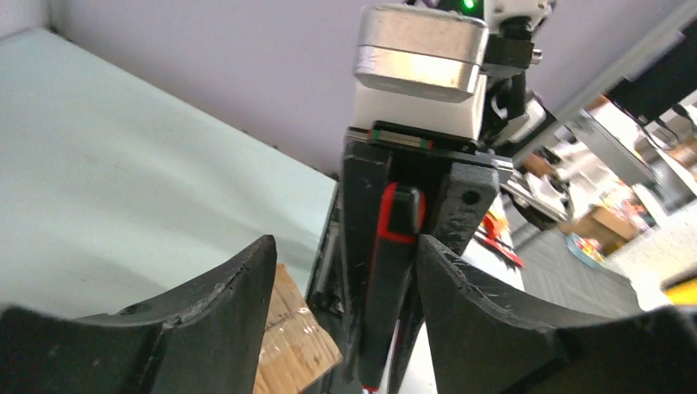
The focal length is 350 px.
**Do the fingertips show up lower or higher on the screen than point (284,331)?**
higher

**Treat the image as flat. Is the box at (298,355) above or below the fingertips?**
below

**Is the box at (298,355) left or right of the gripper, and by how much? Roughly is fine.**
5 cm to the left

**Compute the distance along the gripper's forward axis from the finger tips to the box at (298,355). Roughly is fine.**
2 cm

